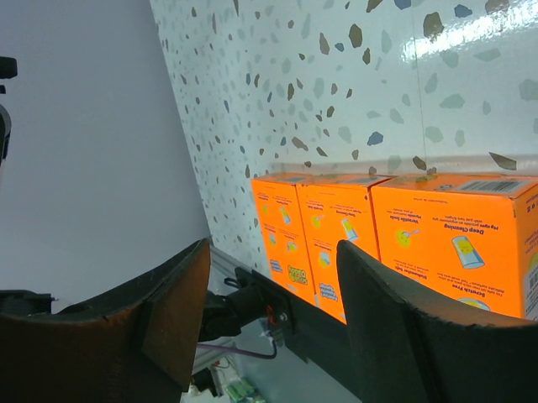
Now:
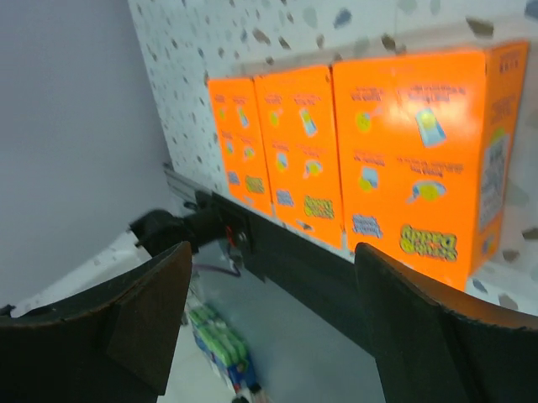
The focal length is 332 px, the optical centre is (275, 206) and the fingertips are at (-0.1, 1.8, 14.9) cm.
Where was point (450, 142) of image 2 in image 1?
[488, 267]
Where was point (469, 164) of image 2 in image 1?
[510, 290]
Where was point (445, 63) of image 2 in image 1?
[476, 203]
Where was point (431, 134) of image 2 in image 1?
[469, 258]
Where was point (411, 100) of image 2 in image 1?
[447, 227]
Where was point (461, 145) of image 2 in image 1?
[500, 272]
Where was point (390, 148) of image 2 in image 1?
[430, 264]
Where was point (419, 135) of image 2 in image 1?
[458, 257]
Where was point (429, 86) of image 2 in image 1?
[462, 218]
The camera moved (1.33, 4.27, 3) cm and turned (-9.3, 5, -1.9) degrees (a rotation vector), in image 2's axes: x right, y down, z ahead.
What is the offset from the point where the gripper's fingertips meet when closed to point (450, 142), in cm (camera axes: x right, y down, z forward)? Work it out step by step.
Same point in image 1: (488, 267)
Lens distortion: small
Without the rotation = (488, 267) rotated by (9.3, -5, 1.9) degrees = (445, 217)
Disparity in y = 217 - 142 = 75 px
Pixels from centre = 217 - 206 = 11 px
Depth = (focal length * move down - pixels from centre * move ahead) / disparity = (332 * 4.27 - 11 * 3) / 75 = (1417.64 - 33) / 75 = 1384.64 / 75 = 18.5 cm
Right of the camera = (x - centre x) * depth / focal length = (450 - 275) * 18.5 / 332 = 9.8 cm
Down from the camera = (y - centre y) * depth / focal length = (142 - 206) * 18.5 / 332 = -3.6 cm
From the fingertips = (right, down, depth) - fingertips = (9.8, -3.6, 18.5) - (-0.1, 1.8, 14.9) = (9.9, -5.4, 3.6) cm
Would closing now pinch that exact spot? no
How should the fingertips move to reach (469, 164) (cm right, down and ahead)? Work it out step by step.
Same point in image 1: (510, 290)
Lens distortion: small
Without the rotation = (510, 290) rotated by (9.3, -5, 1.9) degrees = (462, 238)
Disparity in y = 238 - 164 = 74 px
Pixels from centre = 238 - 206 = 32 px
Depth = (focal length * move down - pixels from centre * move ahead) / disparity = (332 * 4.27 - 32 * 3) / 74 = (1417.64 - 96) / 74 = 1321.64 / 74 = 17.9 cm
Right of the camera = (x - centre x) * depth / focal length = (469 - 275) * 17.9 / 332 = 10.5 cm
Down from the camera = (y - centre y) * depth / focal length = (164 - 206) * 17.9 / 332 = -2.3 cm
From the fingertips = (right, down, depth) - fingertips = (10.5, -2.3, 17.9) - (-0.1, 1.8, 14.9) = (10.6, -4.1, 3.0) cm
Would closing now pinch that exact spot? no
